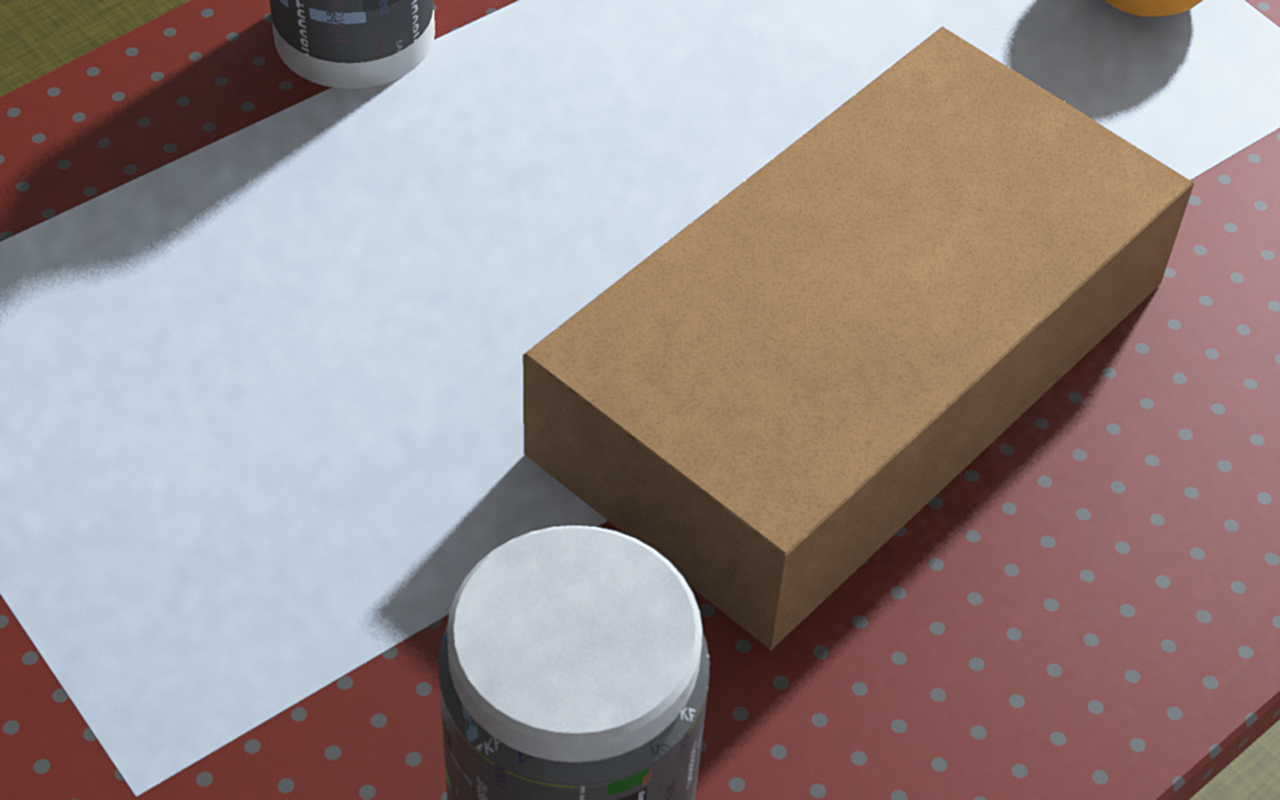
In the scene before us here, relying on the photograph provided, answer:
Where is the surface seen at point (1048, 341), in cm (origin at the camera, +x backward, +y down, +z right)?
(-83.8, -2.2, 15.2)

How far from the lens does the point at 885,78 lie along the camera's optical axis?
0.892 m

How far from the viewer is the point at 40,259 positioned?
2.947 ft

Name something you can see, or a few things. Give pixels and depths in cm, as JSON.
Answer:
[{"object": "box", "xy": [849, 328], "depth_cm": 81.2}]

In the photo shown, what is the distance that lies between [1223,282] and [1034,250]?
0.385ft

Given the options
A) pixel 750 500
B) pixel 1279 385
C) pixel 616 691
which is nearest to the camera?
pixel 616 691

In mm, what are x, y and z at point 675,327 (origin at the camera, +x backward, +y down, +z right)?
(-809, -26, 13)

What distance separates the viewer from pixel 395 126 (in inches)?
37.43

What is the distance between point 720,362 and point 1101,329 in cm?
17.4

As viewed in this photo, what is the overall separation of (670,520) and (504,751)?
0.166 meters

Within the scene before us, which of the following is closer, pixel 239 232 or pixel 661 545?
pixel 661 545

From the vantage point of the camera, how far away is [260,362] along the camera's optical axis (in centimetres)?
87.0

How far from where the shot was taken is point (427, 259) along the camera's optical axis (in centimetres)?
90.6

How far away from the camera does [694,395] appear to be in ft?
2.593

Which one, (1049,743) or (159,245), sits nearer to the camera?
(1049,743)

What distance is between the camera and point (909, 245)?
2.748 feet

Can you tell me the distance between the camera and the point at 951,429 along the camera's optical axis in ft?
2.656

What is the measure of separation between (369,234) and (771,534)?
24.7cm
